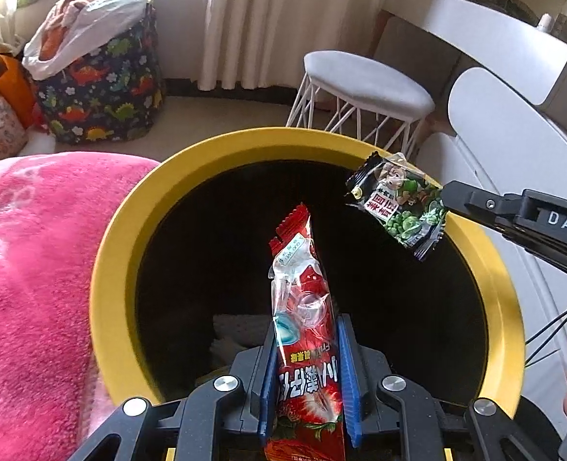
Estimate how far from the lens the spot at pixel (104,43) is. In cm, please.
About 68 cm
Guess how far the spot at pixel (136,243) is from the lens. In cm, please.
About 15 cm
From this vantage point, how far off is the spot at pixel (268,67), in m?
About 1.12 m
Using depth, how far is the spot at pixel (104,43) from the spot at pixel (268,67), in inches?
About 26 in
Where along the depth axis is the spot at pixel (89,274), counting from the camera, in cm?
About 16 cm
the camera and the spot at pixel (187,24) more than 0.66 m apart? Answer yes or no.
Yes
